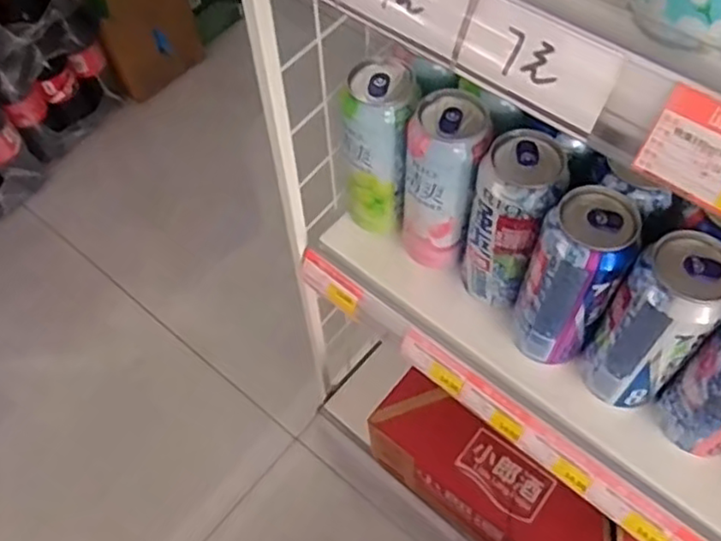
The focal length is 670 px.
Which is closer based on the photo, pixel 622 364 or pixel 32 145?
pixel 622 364

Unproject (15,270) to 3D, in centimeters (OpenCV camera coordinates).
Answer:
(-67.8, -0.1, 130.9)

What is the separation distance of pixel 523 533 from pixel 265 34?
58.6 cm

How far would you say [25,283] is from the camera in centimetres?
131.9

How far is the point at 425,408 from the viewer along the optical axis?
0.800 m

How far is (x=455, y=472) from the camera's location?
76.3 centimetres

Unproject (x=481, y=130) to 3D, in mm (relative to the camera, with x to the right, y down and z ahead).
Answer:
(90, -104, 493)

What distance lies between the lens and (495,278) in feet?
1.813

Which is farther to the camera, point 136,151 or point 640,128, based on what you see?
point 136,151

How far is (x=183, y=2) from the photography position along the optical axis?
1.373 meters

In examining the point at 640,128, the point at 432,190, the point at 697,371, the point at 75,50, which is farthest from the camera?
the point at 75,50

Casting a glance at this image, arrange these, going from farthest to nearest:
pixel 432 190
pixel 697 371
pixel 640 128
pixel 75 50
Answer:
pixel 75 50 → pixel 432 190 → pixel 697 371 → pixel 640 128

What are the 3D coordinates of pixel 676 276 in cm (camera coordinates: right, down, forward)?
(19.8, 0.4, 41.7)

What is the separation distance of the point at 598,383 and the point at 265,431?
1.059 meters

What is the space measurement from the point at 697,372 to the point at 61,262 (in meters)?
1.226

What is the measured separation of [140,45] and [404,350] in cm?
104.9

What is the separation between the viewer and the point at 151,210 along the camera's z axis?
4.642 feet

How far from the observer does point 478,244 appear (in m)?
0.534

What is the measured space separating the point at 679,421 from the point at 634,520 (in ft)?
0.291

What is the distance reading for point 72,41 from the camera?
130.2 cm

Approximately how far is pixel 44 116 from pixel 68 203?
175 millimetres

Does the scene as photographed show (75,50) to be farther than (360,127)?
Yes

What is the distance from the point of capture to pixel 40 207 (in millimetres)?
1342
